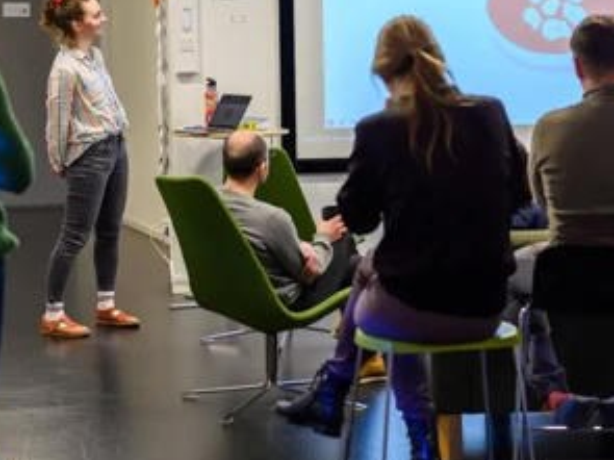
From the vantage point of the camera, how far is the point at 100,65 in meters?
6.57

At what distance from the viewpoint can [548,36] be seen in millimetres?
8066

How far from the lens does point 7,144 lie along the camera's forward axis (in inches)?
122

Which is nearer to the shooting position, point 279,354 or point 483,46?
point 279,354

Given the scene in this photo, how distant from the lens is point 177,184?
189 inches

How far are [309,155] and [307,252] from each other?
308cm

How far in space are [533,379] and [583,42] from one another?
96 centimetres

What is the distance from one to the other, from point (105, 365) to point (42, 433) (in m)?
1.10

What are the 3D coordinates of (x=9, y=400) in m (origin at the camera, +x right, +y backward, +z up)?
(-1.04, -5.46, -0.60)

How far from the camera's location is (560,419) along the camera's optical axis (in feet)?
13.3

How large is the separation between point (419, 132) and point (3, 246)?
3.05ft

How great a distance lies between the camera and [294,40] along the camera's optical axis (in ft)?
26.0

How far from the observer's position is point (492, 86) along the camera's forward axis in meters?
8.08

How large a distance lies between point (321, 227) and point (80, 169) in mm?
1692

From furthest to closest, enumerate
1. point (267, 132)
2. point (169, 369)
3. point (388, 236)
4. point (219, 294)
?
point (267, 132), point (169, 369), point (219, 294), point (388, 236)

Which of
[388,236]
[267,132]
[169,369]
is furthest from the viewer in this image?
[267,132]

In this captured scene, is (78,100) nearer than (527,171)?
No

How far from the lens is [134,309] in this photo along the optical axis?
742 cm

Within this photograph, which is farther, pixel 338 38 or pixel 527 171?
pixel 338 38

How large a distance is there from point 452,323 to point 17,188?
99cm

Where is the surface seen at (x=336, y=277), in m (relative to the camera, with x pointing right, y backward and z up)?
(0.10, -5.12, -0.16)

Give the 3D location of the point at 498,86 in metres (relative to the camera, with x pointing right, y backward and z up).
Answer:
(1.02, -8.07, 0.77)

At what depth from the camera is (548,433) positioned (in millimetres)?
4771
